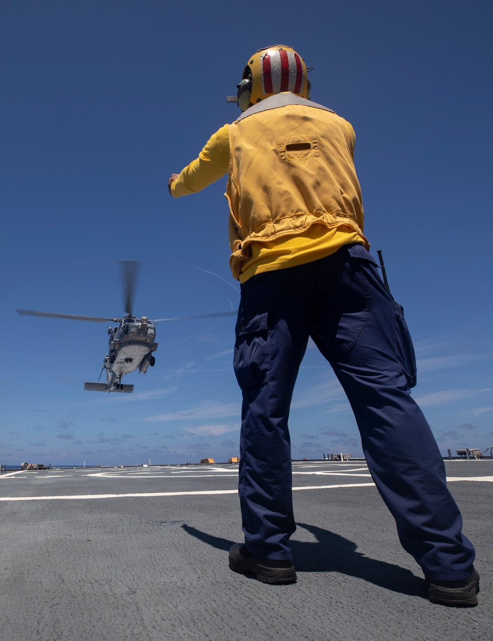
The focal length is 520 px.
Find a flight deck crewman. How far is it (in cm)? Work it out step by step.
Location: (326, 306)
Edge pixels: (253, 56), (429, 598)
Size in pixels = sqrt((429 - 253)^2 + (598 - 56)^2) = 570 px
Actual size: about 177.6 cm
Depth = focal length * actual size / size in pixels = 520 * 177.6 / 570 = 162.0 cm
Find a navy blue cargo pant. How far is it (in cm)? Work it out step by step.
Location: (368, 388)
Edge pixels: (283, 270), (432, 578)
Size in pixels = sqrt((432 - 283)^2 + (578 - 270)^2) = 342 px
Actual size: about 102.7 cm
Depth = focal length * actual size / size in pixels = 520 * 102.7 / 342 = 156.2 cm
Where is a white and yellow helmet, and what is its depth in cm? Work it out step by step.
Location: (272, 76)
Edge pixels: (228, 98), (304, 63)
Size in pixels = sqrt((304 - 228)^2 + (98 - 63)^2) = 84 px
Actual size: about 32.8 cm
Depth = focal length * actual size / size in pixels = 520 * 32.8 / 84 = 203.0 cm
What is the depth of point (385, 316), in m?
1.618
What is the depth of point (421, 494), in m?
1.383
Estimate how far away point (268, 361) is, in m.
1.591
